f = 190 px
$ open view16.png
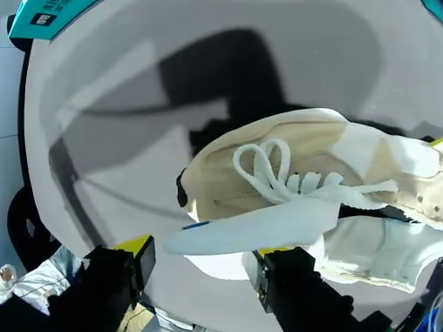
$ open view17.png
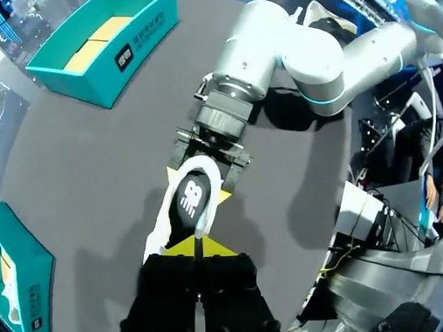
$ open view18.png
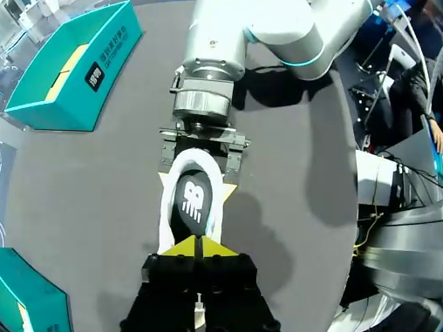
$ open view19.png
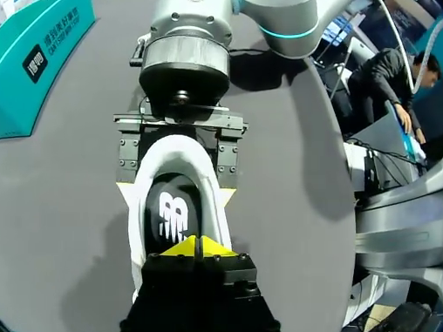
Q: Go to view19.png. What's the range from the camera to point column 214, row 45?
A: 4.2 in
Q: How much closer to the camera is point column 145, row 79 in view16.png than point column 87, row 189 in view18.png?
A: 5.0 in
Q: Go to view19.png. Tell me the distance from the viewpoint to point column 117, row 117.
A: 6.2 in
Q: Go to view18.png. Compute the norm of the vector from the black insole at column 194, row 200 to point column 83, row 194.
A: 9.8 in
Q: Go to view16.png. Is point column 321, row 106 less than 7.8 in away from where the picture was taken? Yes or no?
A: Yes
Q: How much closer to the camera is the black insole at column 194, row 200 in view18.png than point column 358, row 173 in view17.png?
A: 39.0 in
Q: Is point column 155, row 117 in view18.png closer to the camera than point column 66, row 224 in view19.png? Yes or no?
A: No
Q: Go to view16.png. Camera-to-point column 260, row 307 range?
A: 8.2 in
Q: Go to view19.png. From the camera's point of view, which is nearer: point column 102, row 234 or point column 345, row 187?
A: Point column 102, row 234
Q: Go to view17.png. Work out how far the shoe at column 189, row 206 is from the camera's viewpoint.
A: 12.2 in
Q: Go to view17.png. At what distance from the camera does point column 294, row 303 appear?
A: 12.8 in
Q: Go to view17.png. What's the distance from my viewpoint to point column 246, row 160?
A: 11.6 in
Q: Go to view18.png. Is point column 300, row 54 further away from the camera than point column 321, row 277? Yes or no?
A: No
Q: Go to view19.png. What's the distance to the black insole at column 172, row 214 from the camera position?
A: 7.0 in
